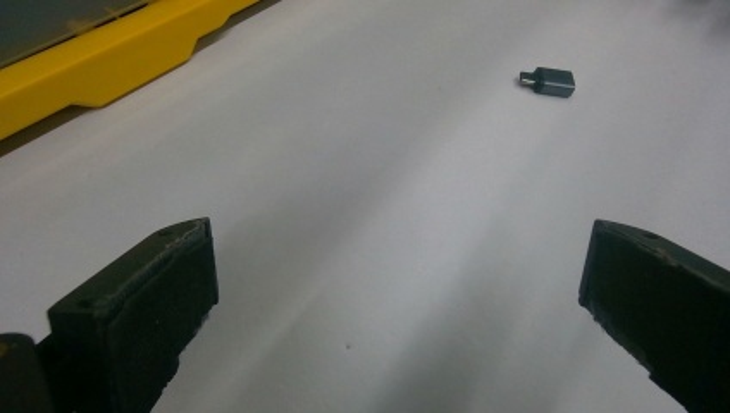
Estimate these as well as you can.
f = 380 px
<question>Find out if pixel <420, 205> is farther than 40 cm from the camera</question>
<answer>No</answer>
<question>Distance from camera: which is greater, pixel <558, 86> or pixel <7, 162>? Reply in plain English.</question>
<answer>pixel <558, 86></answer>
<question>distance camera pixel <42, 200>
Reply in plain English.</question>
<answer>About 14.6 cm from the camera.</answer>
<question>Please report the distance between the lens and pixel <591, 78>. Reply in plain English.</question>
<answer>20.8 cm, roughly.</answer>
